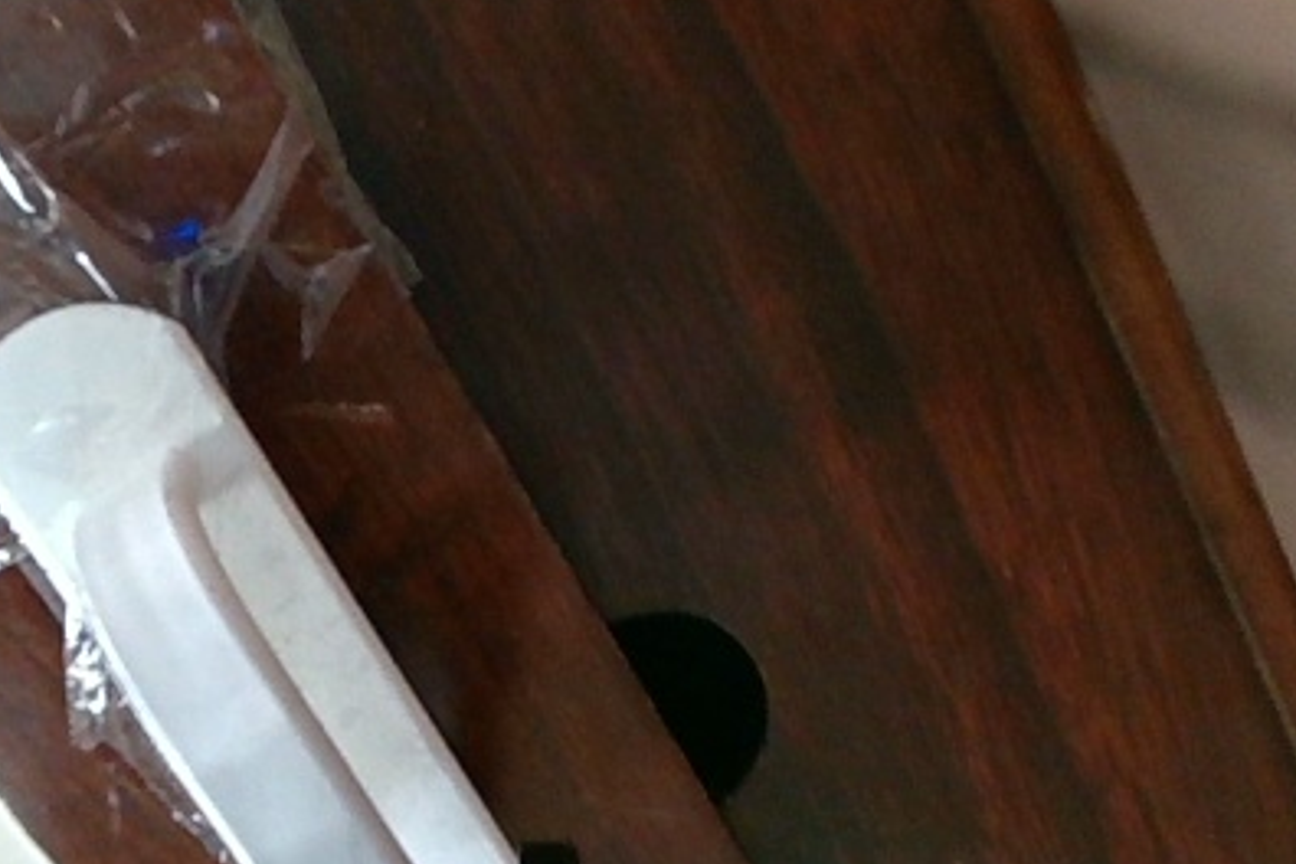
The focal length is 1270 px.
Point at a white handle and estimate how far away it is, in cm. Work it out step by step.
Location: (112, 453)
Opposite edges: (199, 801), (397, 672)
Size in the image = sqrt((397 - 199)^2 + (801 - 672)^2) = 236 px
True size: about 2.6 cm
Depth = focal length * true size / size in the image = 1270 * 2.6 / 236 = 14.0 cm
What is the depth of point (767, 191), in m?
0.207
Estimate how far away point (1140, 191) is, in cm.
21.6
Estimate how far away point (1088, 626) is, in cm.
23.8
